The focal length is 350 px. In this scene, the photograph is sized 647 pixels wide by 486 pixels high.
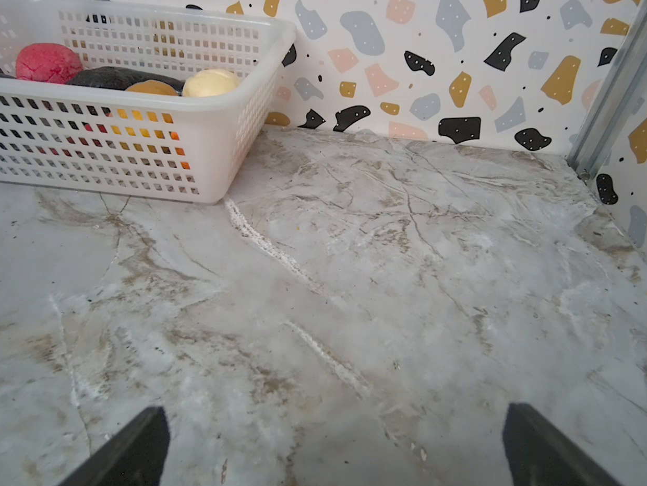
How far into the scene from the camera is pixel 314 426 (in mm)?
191

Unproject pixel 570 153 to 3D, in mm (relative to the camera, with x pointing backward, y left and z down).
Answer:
(-461, -339, -115)

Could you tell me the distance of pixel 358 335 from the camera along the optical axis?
0.23 meters

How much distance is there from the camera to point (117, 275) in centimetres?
26.1

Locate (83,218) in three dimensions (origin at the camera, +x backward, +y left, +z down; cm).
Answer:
(-30.4, 20.1, -2.0)

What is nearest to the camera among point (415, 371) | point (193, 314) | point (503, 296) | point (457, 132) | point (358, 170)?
point (415, 371)

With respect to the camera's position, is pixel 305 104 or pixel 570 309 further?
pixel 305 104

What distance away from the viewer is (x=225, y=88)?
34.6cm

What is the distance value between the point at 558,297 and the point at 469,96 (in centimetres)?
27.9

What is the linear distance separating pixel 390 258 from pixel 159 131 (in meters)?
0.21

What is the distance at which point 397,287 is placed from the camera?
26.1 centimetres

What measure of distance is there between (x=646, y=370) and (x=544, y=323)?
0.06m

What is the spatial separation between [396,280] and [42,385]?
0.22m

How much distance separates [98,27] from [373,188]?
1.326 feet

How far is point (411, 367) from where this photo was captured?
0.708 feet

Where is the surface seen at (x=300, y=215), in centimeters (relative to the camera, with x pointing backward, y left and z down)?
(-31.5, 2.0, -2.4)

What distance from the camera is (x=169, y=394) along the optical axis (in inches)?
7.89

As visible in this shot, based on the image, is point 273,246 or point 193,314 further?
point 273,246

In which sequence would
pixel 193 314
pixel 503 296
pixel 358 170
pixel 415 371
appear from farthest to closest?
pixel 358 170 → pixel 503 296 → pixel 193 314 → pixel 415 371

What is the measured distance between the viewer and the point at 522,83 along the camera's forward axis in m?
0.42

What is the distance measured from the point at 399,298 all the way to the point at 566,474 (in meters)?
0.18

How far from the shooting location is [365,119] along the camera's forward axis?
47.2cm

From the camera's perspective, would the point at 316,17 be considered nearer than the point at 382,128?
Yes
